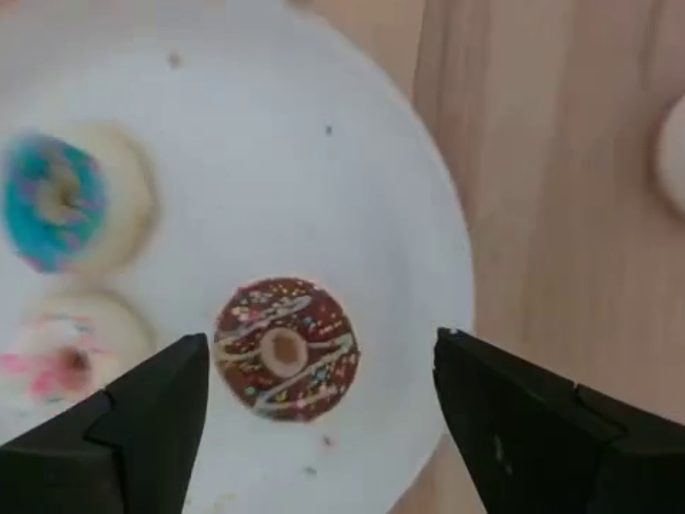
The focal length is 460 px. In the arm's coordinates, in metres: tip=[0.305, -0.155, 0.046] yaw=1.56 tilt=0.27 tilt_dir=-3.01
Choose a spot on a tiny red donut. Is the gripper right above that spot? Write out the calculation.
Tiny red donut: at (286, 340)
Where the gripper would land: (312, 315)
Gap right in the picture ≈ -0.008 m
Gap up in the picture ≈ -0.008 m
Picture right, in the arm's axes = (cos(yaw), sin(yaw)) = (cos(1.56), sin(1.56)) = (0.011, 1.000)
Picture up, in the arm's axes = (-sin(yaw), cos(yaw)) = (-1.000, 0.011)
Move = gap right * picture right + gap up * picture up = -0.008 * (0.011, 1.000) + (-0.008) * (-1.000, 0.011) = (0.008, -0.008) m
New position = tip + move = (0.305, -0.155) + (0.008, -0.008) = (0.313, -0.163) m
Length of the move = sqrt(0.008^2 + (-0.008)^2) = 0.011 m
Lined up (within 0.02 m)? 0.011 < 0.02, so yes
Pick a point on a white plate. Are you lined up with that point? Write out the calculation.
White plate: at (294, 200)
Where the gripper would land: (312, 315)
Gap right in the picture ≈ -0.005 m
Gap up in the picture ≈ 0.035 m
Picture right, in the arm's axes = (cos(yaw), sin(yaw)) = (cos(1.56), sin(1.56)) = (0.011, 1.000)
Picture up, in the arm's axes = (-sin(yaw), cos(yaw)) = (-1.000, 0.011)
Move = gap right * picture right + gap up * picture up = -0.005 * (0.011, 1.000) + 0.035 * (-1.000, 0.011) = (-0.035, -0.005) m
New position = tip + move = (0.305, -0.155) + (-0.035, -0.005) = (0.270, -0.160) m
Length of the move = sqrt((-0.035)^2 + (-0.005)^2) = 0.035 m
Lined up (within 0.02 m)? 0.035 >= 0.02, so no
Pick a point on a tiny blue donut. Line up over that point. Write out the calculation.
Tiny blue donut: at (53, 184)
Where the gripper would land: (312, 315)
Gap right in the picture ≈ -0.080 m
Gap up in the picture ≈ 0.040 m
Picture right, in the arm's axes = (cos(yaw), sin(yaw)) = (cos(1.56), sin(1.56)) = (0.011, 1.000)
Picture up, in the arm's axes = (-sin(yaw), cos(yaw)) = (-1.000, 0.011)
Move = gap right * picture right + gap up * picture up = -0.080 * (0.011, 1.000) + 0.040 * (-1.000, 0.011) = (-0.041, -0.080) m
New position = tip + move = (0.305, -0.155) + (-0.041, -0.080) = (0.264, -0.235) m
Length of the move = sqrt((-0.041)^2 + (-0.080)^2) = 0.090 m
Lined up before the move (within 0.02 m)? 0.090 >= 0.02, so no
